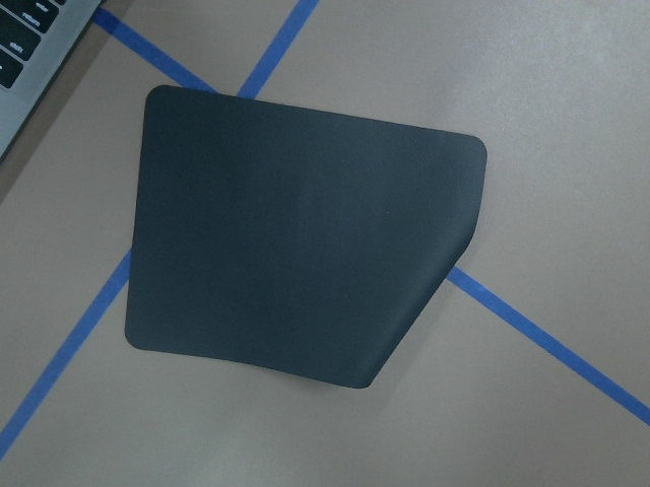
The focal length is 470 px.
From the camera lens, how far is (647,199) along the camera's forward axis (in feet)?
0.99

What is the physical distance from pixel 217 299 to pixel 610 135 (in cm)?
26.7

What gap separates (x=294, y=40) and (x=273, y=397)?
22.4 centimetres

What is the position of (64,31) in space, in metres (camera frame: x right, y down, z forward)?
(-0.146, -0.117, 0.261)

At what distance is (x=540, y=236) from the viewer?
0.30 m

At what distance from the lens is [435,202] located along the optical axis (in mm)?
290

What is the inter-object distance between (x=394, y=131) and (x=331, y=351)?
14.3 centimetres

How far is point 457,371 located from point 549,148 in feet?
0.51

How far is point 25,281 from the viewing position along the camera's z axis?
28.7cm

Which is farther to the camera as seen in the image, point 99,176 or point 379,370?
point 379,370

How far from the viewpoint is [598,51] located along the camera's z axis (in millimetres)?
285

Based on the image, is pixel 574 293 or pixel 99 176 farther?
pixel 574 293

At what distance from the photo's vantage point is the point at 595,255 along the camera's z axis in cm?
30.5

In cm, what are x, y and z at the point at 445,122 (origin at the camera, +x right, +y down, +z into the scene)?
(7.4, -7.3, 28.7)

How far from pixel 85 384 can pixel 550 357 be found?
11.99 inches

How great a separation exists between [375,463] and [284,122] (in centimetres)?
23.2

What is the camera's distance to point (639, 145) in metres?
0.29

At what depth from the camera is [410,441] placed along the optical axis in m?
0.32

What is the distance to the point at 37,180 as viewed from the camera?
0.914 feet

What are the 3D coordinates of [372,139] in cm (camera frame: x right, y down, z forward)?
(2.9, -6.2, 28.4)
